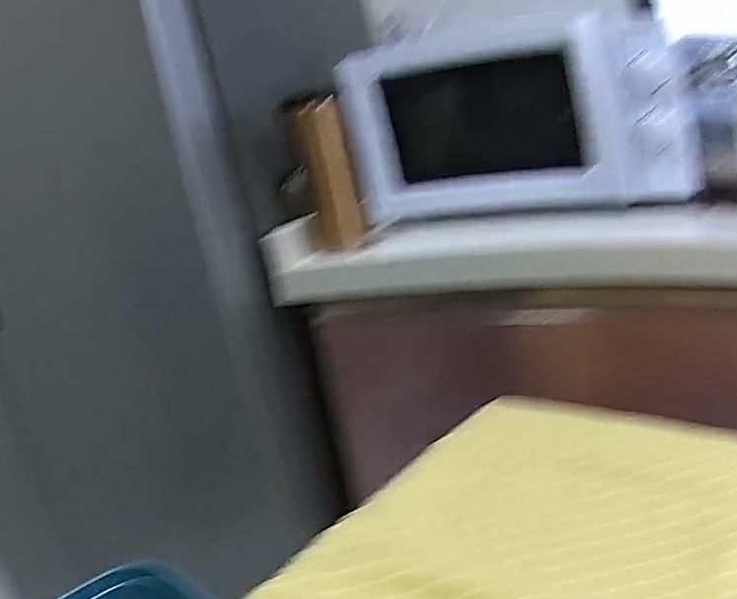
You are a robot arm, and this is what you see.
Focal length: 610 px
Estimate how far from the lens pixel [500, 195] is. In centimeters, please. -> About 79.1 centimeters.
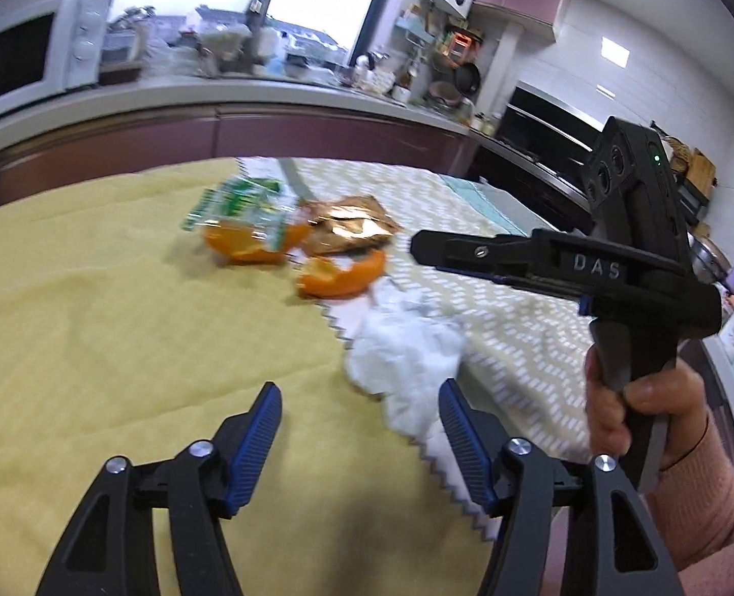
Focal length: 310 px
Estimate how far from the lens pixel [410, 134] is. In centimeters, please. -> About 110.4 centimeters.
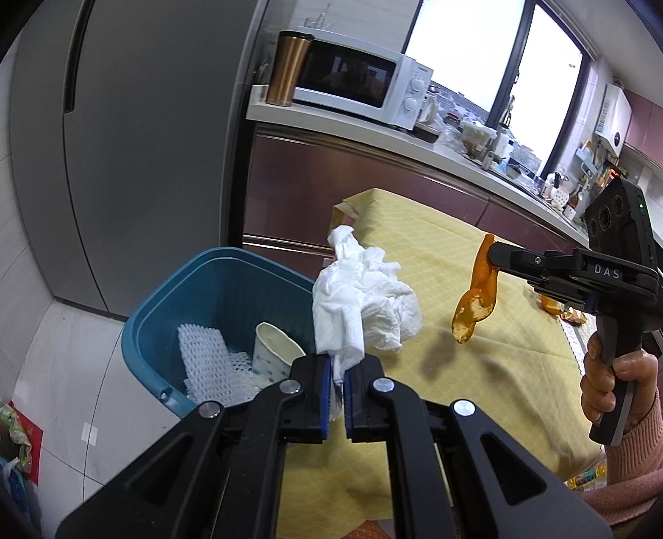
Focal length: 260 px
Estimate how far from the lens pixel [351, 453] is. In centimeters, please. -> About 12.4 centimeters.
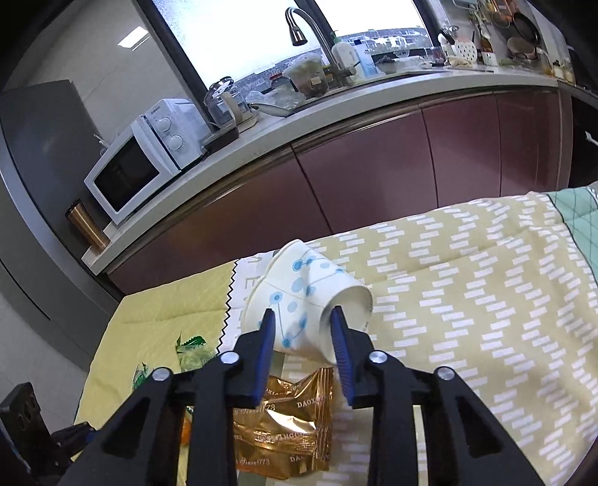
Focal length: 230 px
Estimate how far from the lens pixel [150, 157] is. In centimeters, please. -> About 53.9 centimeters.
